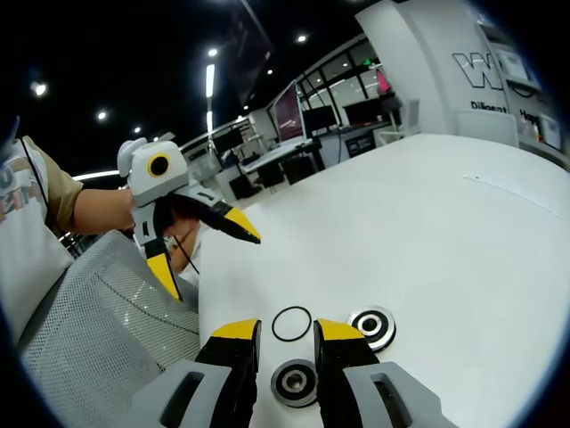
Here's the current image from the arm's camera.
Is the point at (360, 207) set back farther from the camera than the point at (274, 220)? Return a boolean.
False

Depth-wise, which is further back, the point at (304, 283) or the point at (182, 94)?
The point at (182, 94).

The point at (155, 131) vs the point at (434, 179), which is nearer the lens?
The point at (434, 179).

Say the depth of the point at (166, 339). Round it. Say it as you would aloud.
Twenty-two centimetres.

